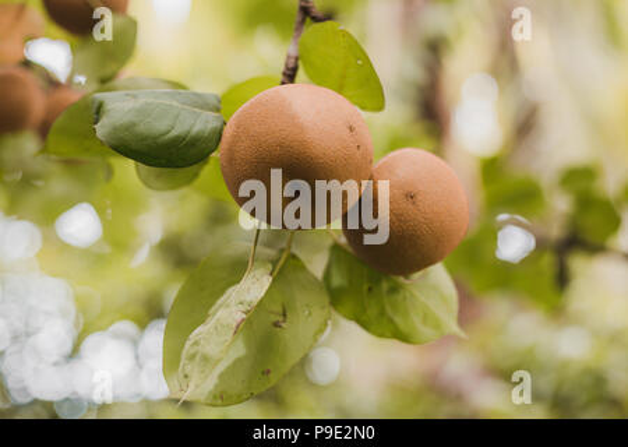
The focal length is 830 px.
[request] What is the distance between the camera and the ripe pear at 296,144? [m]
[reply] 0.363 meters
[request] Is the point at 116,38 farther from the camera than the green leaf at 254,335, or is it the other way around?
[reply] the point at 116,38
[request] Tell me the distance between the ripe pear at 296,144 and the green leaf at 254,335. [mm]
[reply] 98 millimeters
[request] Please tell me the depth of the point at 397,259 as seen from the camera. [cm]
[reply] 41.5 centimeters
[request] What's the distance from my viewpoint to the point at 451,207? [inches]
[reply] 16.5 inches
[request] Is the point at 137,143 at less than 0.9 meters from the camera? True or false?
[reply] true
